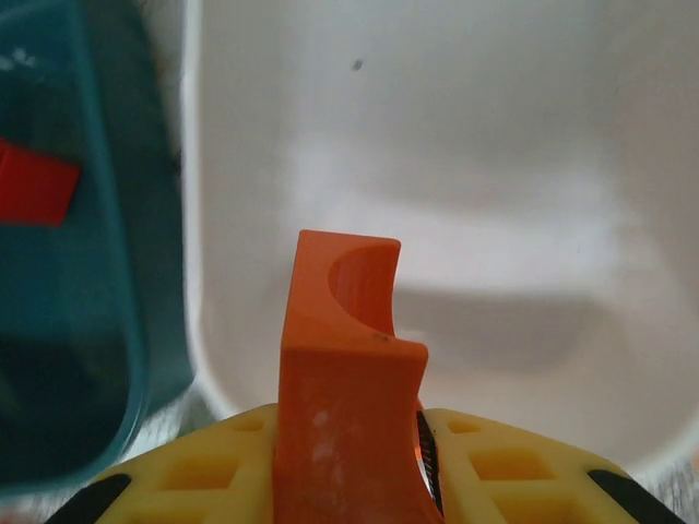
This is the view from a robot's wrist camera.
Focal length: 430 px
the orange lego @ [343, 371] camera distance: 2.2 in.
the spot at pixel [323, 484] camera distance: 2.5 in.
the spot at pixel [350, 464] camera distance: 2.5 in.
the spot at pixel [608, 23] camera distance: 6.8 in.
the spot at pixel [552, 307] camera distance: 7.1 in.
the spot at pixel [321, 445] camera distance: 2.4 in.
